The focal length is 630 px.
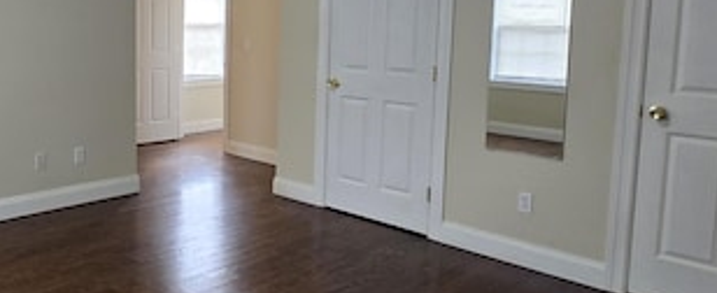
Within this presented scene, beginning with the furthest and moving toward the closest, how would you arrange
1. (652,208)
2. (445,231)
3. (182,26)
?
(182,26) → (445,231) → (652,208)

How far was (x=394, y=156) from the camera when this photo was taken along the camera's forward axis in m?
4.26

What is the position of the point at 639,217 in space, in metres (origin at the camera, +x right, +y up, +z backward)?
(1.30, -0.32, -3.46)

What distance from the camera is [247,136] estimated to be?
20.1 ft

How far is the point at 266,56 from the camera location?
19.0 feet

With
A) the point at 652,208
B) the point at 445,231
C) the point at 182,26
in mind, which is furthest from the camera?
the point at 182,26

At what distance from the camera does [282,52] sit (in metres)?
4.68

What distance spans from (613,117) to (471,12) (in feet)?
3.04

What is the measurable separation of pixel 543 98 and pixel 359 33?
124cm

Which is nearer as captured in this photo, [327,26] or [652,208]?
[652,208]

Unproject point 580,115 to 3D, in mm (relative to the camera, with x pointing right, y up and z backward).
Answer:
(1093, 179, -3560)

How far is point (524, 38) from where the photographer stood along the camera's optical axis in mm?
3675

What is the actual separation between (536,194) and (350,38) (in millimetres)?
1517

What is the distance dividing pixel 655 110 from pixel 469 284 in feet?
4.01

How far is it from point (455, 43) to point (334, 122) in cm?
106

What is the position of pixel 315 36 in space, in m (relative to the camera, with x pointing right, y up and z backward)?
(-0.33, 0.80, -4.50)

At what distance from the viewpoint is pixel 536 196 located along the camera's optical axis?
3.74m

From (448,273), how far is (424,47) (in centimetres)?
134

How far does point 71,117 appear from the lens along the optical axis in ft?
13.5

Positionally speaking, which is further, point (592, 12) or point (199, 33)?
point (199, 33)

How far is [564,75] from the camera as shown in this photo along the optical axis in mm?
3599

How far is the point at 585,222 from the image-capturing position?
11.8 ft

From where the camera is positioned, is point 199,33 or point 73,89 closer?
point 73,89
